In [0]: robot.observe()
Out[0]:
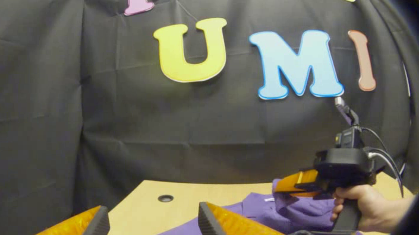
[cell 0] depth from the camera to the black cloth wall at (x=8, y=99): 0.487m
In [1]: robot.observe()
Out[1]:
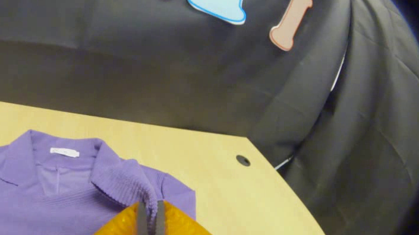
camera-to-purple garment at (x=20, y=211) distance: 0.126m
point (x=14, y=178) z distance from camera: 0.157m
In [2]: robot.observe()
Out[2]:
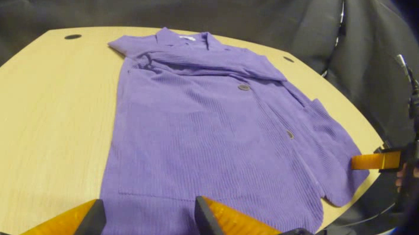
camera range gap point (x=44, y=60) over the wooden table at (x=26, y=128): 0.143m
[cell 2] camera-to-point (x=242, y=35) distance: 0.844m
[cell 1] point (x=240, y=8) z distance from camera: 0.452m
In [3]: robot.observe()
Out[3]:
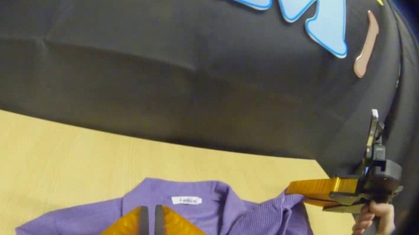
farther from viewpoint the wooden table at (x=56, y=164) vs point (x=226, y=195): point (x=226, y=195)
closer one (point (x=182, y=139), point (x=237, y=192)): point (x=237, y=192)
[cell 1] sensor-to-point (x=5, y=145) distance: 0.197m
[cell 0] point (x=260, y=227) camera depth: 0.104m
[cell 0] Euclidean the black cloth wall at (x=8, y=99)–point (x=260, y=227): 1.010m
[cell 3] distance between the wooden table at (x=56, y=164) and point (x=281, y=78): 0.502m
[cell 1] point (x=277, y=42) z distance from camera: 0.569m
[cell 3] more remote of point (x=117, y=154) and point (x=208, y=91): point (x=208, y=91)
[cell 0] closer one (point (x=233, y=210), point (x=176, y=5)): point (x=233, y=210)
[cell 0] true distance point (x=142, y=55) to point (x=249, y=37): 0.556m
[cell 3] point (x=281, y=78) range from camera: 0.423m
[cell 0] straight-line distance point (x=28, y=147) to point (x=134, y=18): 1.028m
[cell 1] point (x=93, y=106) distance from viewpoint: 0.432m
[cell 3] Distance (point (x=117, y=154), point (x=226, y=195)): 0.224m
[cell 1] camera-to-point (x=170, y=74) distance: 0.479m
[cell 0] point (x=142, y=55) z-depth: 0.910m
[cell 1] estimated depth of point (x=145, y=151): 0.417m
